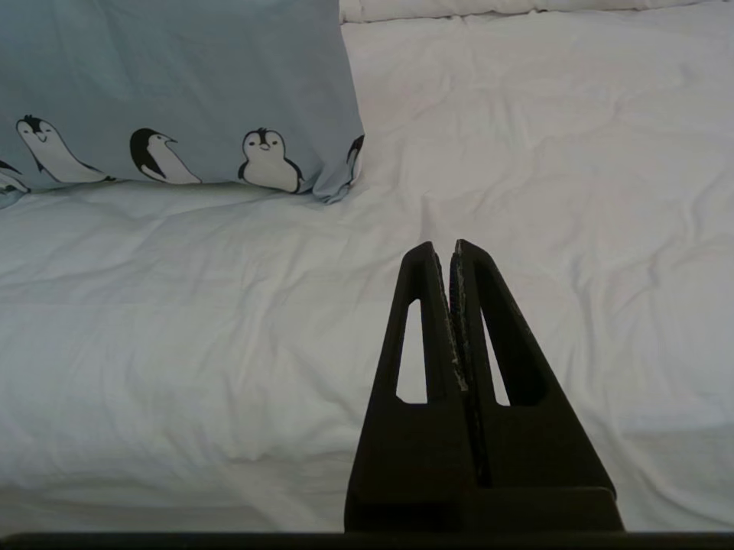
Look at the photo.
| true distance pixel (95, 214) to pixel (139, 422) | 12.1 in |
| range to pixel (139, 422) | 16.3 in |
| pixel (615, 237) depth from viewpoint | 19.8 in |
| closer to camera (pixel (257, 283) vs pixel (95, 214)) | pixel (257, 283) |
